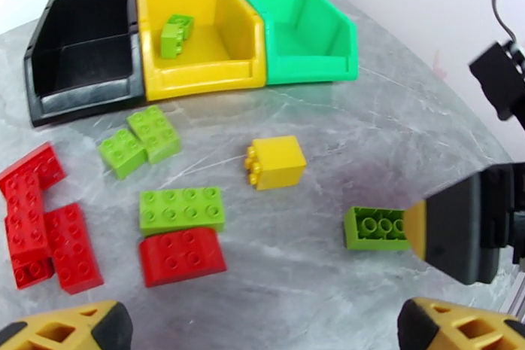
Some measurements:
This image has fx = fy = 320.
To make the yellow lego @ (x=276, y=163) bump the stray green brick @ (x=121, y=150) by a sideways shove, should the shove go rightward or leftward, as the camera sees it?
leftward
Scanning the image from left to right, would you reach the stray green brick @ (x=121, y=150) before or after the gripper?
before
